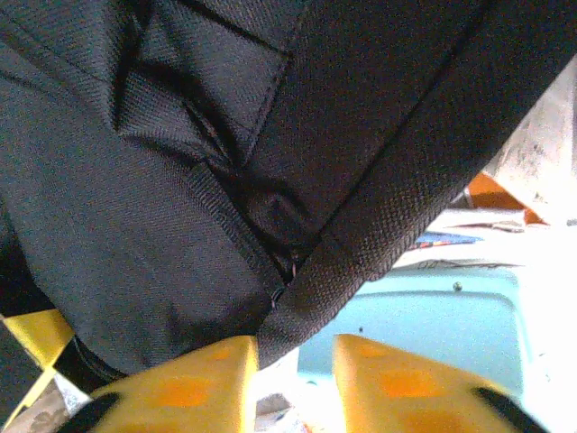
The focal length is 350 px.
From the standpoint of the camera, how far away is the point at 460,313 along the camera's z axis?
0.496 ft

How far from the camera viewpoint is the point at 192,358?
77 mm

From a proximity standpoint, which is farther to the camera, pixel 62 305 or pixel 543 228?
pixel 62 305

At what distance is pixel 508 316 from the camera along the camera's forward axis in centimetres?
14.0

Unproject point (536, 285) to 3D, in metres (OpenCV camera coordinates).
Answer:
(0.103, 0.029, 0.146)

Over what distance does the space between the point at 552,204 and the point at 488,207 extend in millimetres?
22

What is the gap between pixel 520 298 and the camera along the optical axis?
5.73 inches

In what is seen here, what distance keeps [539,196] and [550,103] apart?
1.41 inches

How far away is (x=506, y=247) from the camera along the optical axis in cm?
14.9

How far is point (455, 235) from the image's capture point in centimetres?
16.0

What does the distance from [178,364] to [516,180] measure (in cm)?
13.8

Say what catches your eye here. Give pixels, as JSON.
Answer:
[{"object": "black strap", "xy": [398, 207]}]

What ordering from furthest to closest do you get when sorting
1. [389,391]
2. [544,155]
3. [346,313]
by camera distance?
1. [346,313]
2. [544,155]
3. [389,391]

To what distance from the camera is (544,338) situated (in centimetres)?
14.9

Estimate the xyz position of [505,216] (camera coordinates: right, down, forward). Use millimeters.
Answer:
(90, 0, 147)

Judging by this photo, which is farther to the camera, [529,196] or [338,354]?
[529,196]

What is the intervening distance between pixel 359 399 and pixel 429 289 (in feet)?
0.369

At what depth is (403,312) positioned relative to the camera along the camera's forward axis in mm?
167
